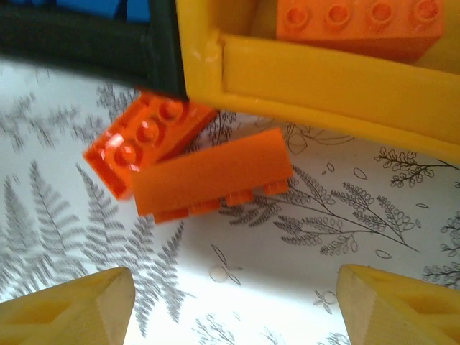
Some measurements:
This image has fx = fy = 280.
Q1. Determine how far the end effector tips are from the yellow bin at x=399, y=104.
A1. 7.8cm

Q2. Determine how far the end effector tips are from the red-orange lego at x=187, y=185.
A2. 4.1cm

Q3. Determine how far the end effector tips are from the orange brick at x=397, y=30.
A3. 11.1cm

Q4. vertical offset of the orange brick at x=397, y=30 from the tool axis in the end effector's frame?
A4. up by 7.6cm

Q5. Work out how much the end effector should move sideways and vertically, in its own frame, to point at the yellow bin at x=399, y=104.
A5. right by 5.3cm, up by 5.3cm

